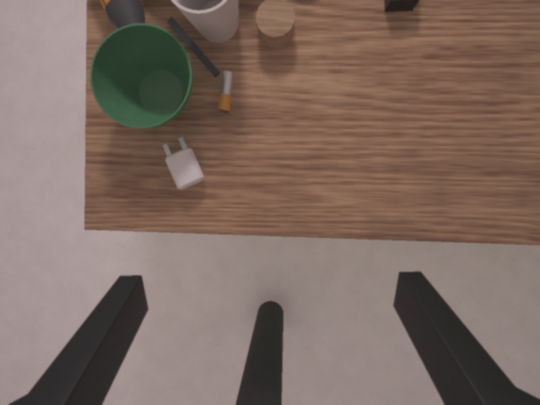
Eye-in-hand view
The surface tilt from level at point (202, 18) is 83 degrees.
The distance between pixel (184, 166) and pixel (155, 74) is 13.0 cm.
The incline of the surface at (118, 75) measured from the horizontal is 63 degrees.
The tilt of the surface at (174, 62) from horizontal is 60 degrees.
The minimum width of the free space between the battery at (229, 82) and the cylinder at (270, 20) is 5.5 cm.
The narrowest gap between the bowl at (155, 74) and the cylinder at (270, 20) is 9.3 cm.
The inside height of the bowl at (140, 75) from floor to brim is 6.0 cm.
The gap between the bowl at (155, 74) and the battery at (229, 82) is 3.7 cm.
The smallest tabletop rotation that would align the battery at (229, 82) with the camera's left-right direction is 83 degrees.
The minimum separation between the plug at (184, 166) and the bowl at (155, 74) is 2.5 cm.
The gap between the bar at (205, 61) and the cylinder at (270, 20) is 6.7 cm.
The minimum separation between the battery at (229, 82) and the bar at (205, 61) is 0.5 cm.
